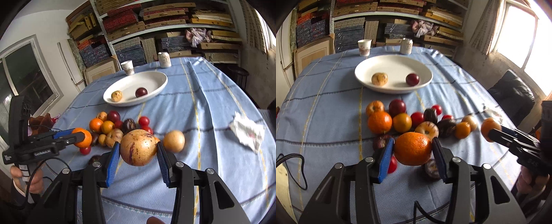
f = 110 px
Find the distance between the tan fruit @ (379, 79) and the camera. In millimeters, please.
250
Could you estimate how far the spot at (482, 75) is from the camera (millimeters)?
1257
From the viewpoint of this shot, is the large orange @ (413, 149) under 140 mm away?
yes
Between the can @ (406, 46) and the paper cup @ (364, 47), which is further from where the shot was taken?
can
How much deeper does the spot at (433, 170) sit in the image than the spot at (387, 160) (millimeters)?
58
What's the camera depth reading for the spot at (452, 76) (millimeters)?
410
